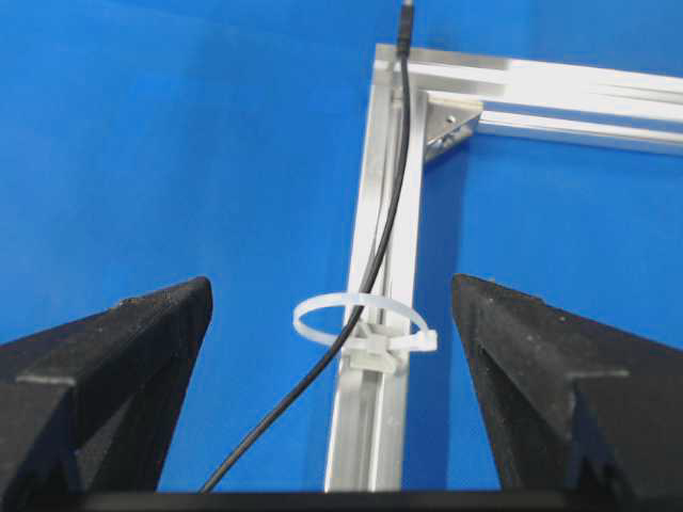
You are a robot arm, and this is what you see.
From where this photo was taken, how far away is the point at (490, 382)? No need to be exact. 13 centimetres
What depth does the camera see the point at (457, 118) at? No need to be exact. 35 centimetres
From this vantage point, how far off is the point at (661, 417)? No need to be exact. 8 centimetres
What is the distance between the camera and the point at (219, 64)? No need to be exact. 39 centimetres
